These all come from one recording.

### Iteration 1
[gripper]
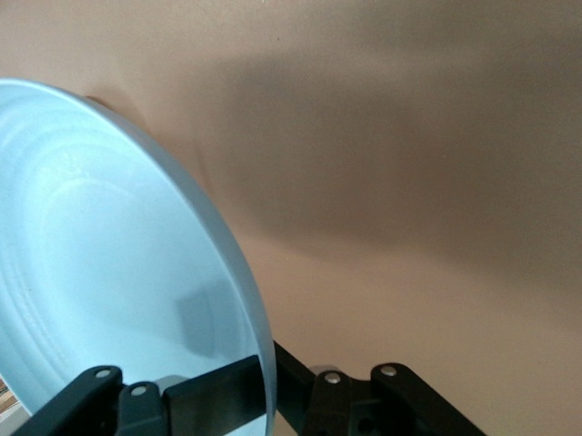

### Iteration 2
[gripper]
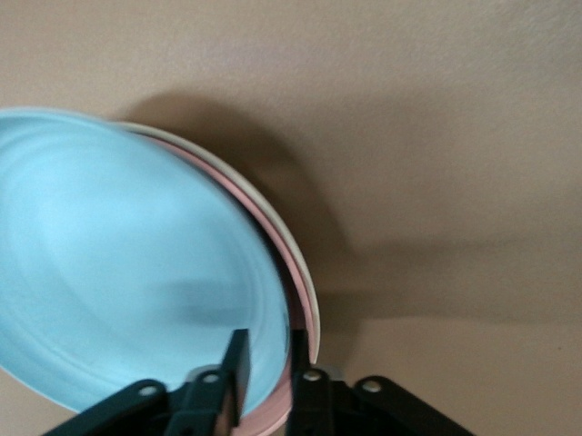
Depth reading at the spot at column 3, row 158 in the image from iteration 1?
~15.6 cm
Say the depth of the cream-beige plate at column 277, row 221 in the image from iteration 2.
~15.4 cm
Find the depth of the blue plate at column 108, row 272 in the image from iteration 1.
~17.0 cm
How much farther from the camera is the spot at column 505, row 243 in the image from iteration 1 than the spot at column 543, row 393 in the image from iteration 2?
10.5 cm
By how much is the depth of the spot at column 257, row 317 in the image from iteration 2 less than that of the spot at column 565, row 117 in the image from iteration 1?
4.2 cm
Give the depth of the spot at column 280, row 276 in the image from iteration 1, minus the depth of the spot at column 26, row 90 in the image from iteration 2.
26.0 cm
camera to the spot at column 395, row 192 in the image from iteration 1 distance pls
~31.1 cm
